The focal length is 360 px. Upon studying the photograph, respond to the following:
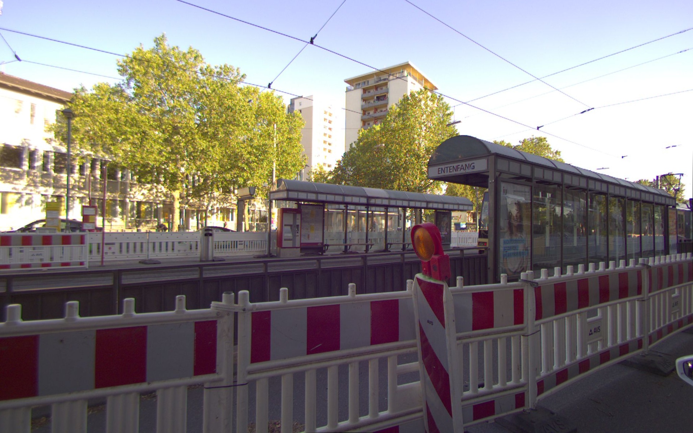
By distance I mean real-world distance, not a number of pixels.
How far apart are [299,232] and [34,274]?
12.7 meters

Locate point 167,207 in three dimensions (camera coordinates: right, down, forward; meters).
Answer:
(-20.26, -1.27, 39.70)

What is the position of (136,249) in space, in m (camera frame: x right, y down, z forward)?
(-7.25, 1.01, 12.13)

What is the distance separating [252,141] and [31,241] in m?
24.5

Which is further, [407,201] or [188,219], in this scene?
[188,219]

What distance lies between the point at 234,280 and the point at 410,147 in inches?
1463

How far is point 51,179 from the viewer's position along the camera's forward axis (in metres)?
31.7

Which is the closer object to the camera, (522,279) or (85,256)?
(522,279)

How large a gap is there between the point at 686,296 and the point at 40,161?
41505mm

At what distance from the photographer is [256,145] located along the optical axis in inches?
1366

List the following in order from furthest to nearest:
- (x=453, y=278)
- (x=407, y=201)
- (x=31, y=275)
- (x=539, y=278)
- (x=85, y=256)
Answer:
(x=407, y=201)
(x=85, y=256)
(x=539, y=278)
(x=453, y=278)
(x=31, y=275)

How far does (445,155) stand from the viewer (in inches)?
292

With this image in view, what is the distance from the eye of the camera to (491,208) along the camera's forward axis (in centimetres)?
658

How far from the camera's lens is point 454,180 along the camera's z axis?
8408mm

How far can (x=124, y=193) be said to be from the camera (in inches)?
1461

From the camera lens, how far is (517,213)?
7.17 m

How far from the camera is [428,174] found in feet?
25.4

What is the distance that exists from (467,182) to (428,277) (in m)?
4.02

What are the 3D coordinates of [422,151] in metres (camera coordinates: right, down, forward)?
(8.74, -7.82, 42.60)

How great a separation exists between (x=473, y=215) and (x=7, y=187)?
36272mm

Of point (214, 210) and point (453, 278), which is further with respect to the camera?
point (214, 210)

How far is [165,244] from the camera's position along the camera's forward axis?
41.6ft

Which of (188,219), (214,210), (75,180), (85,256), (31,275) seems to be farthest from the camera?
(214,210)
